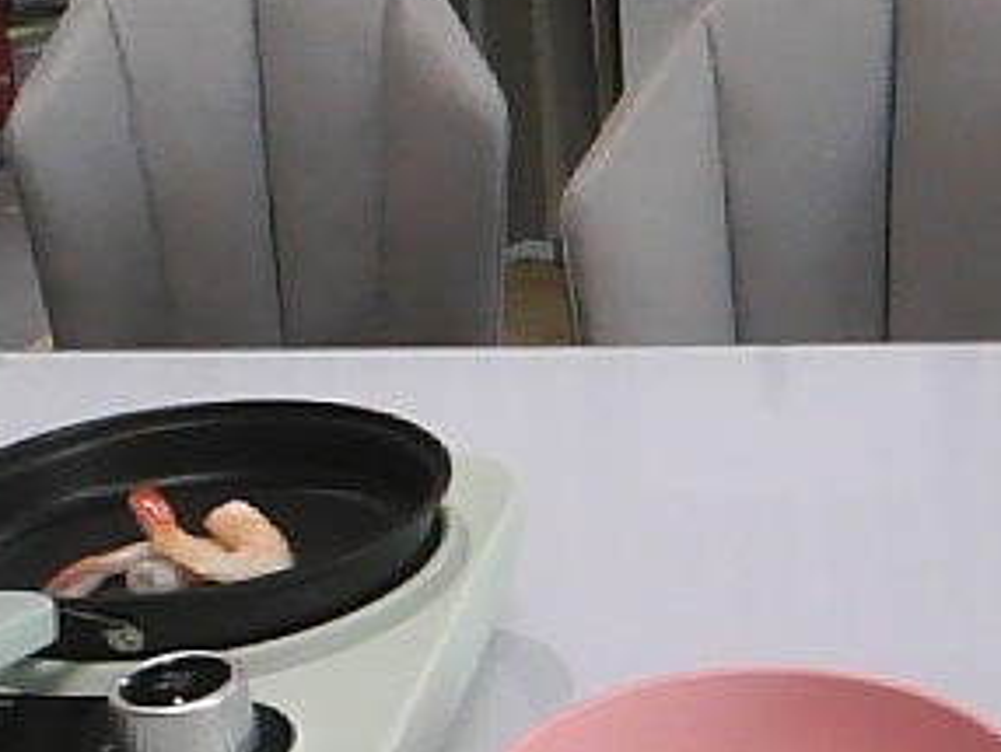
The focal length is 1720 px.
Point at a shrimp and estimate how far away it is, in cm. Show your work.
Pixel: (246, 547)
Opposite edges: (146, 529), (291, 552)
Size in the image = sqrt((291 - 146)^2 + (552 - 529)^2) = 147 px
True size ≈ 4.2 cm
Distance = focal length * true size / size in the image = 1720 * 4.2 / 147 = 49.1 cm
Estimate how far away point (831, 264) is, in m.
1.357
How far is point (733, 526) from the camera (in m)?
0.692
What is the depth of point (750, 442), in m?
0.781
